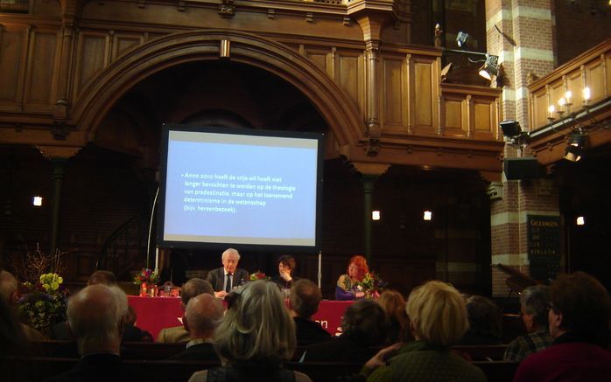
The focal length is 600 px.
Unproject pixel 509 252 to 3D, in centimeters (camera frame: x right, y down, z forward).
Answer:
(378, 114, 1114)

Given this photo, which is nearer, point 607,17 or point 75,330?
point 75,330

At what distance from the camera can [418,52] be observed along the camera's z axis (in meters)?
11.1

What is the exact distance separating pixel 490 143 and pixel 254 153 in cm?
471

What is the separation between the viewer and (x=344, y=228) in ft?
43.9

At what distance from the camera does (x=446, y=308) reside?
2.48 m

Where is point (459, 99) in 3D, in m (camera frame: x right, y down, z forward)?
(2.89, -1.73, 11.27)

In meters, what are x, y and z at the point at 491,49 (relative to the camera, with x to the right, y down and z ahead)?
(3.76, -2.87, 12.12)

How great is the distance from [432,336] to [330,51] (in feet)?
29.2

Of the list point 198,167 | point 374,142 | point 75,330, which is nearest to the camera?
point 75,330

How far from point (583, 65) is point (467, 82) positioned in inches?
203

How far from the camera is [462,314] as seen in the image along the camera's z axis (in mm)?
2506

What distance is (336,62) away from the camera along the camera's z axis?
10.8 meters

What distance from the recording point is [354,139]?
1062 cm

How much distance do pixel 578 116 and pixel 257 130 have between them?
5069 millimetres

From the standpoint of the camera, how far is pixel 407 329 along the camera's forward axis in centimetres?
329

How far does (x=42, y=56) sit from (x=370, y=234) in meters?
6.35

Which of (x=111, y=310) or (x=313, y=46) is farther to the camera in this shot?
(x=313, y=46)

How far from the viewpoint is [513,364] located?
3.13 meters

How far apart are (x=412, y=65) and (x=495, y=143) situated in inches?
84.5

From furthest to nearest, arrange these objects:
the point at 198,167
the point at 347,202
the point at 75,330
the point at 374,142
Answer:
the point at 347,202, the point at 374,142, the point at 198,167, the point at 75,330

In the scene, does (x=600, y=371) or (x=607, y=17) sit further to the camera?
(x=607, y=17)

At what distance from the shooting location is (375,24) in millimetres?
10805
